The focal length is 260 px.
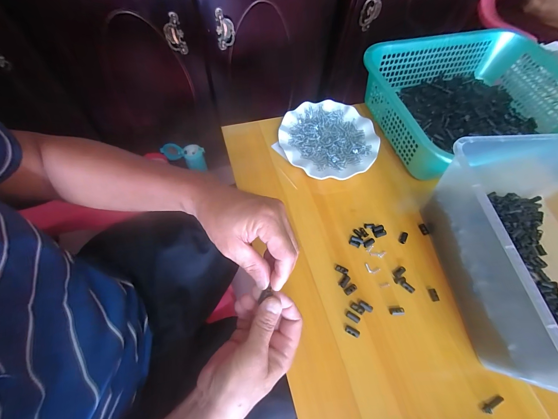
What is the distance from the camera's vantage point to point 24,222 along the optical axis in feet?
0.866

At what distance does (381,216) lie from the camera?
43.9 centimetres

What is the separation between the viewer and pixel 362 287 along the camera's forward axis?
0.384m

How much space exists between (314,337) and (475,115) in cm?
53.0

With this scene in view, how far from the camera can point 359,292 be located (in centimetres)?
38.0

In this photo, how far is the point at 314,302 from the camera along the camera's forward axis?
378 mm

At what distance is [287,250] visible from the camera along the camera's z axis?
250 mm

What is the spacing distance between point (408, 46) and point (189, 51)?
0.505 m

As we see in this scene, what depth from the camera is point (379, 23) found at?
66.6cm

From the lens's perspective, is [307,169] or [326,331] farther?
[307,169]

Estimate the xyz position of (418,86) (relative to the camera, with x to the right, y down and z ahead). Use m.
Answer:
(0.315, -0.278, 0.592)

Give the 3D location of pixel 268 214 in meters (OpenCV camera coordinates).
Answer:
(-0.010, 0.005, 0.251)

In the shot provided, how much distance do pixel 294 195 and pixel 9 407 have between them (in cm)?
38.7

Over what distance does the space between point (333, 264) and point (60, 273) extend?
34.6 cm

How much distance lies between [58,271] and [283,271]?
25.1cm

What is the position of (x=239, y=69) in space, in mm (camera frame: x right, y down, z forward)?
(-112, -391, 736)

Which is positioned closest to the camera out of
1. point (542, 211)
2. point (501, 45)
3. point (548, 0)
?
point (542, 211)

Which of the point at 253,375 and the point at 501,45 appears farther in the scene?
the point at 501,45

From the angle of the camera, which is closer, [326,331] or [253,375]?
[253,375]

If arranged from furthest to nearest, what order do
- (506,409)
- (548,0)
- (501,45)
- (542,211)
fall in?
(548,0)
(501,45)
(542,211)
(506,409)

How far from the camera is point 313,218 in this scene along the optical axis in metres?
0.438

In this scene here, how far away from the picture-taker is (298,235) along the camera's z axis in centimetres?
42.3

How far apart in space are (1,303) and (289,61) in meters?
0.757
